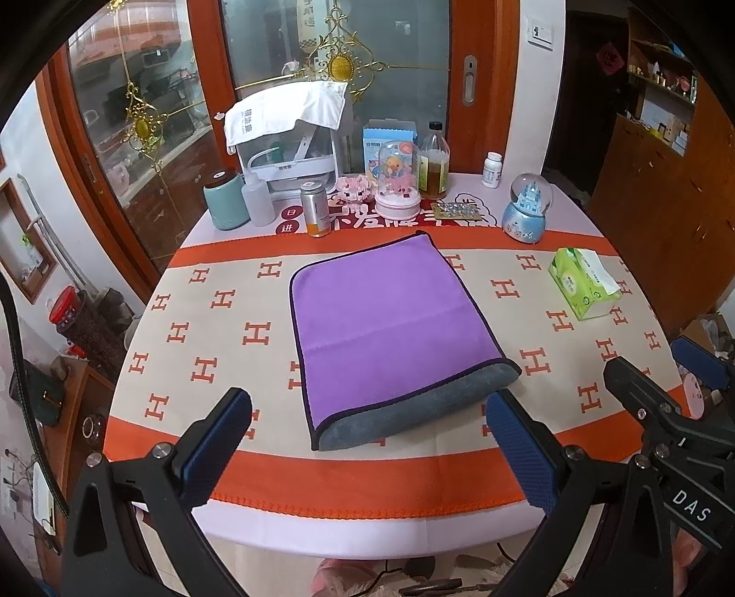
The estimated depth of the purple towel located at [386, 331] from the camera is 42.6 centimeters.
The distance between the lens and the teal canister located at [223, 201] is 57.2 centimeters.
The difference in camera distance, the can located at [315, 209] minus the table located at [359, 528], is 27.3 centimeters.
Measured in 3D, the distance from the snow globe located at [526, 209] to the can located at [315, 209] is 44.4 centimeters.
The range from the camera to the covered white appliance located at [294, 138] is 57.0 centimeters.
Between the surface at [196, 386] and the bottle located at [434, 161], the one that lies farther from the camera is the bottle located at [434, 161].
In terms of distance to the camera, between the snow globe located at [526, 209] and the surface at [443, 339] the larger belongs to the snow globe located at [526, 209].
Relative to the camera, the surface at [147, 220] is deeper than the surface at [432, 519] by 66.2 centimeters.
